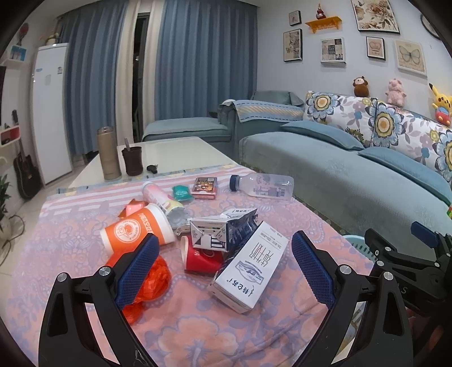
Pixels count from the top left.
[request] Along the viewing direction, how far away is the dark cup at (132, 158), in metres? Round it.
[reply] Depth: 0.53 metres.
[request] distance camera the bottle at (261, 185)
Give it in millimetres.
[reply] 413 millimetres from the camera.
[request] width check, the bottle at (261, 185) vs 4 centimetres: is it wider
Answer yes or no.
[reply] Yes
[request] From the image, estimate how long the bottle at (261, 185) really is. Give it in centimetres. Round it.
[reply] 16 centimetres, roughly.
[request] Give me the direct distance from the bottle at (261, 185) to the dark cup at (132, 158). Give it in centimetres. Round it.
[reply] It comes to 43 centimetres.
